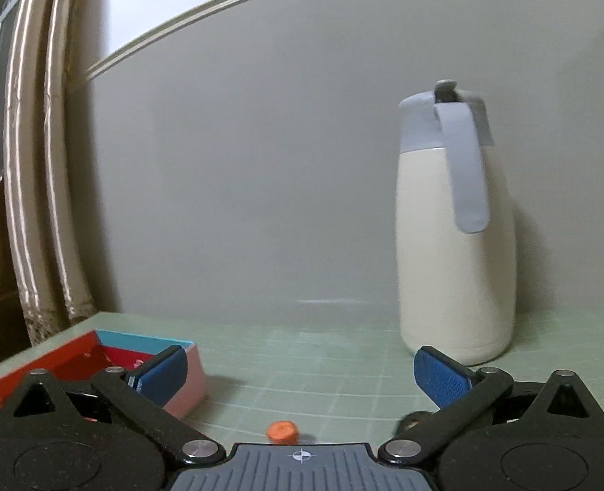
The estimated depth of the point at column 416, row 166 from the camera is 11.8 inches.
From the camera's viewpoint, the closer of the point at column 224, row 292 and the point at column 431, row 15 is the point at column 431, row 15.
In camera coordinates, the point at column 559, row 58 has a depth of 12.8 inches.
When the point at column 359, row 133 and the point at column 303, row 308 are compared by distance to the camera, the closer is the point at column 359, row 133.
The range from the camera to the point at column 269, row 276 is 21.0 inches.
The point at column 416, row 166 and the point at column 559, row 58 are 12.4 inches apart.
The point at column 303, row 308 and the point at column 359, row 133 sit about 10.6 inches from each other.
